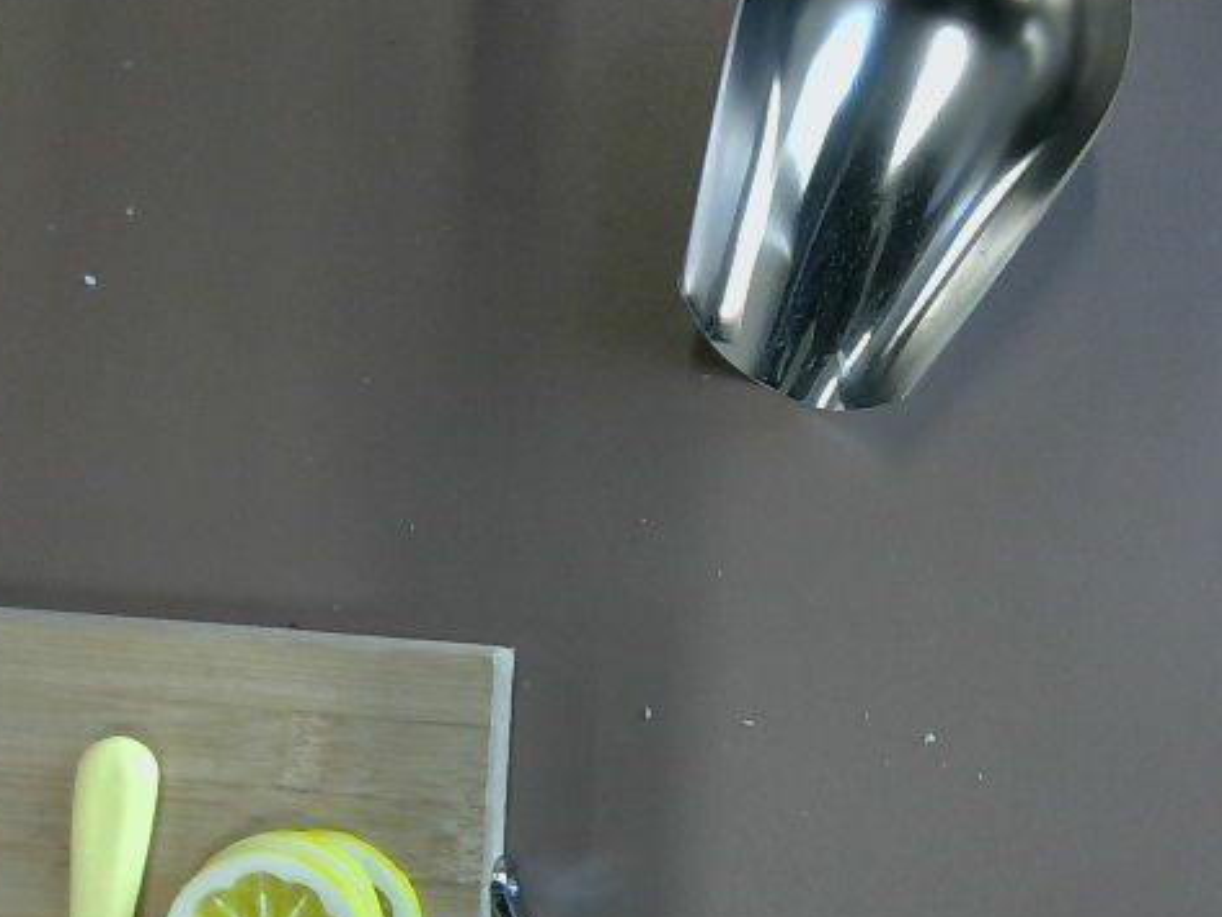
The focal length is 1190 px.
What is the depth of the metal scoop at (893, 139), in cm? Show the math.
True span ≈ 9.1 cm
Opposite edges: (719, 101), (1065, 177)
Span in pixels = √((1065 - 719)² + (177 - 101)²) = 354 px
Distance from the camera = focal length × true span / span in pixels = 1190 × 9.1 / 354 = 30.6 cm
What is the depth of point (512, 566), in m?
0.35
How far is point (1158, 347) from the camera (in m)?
0.34
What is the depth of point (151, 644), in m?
0.34
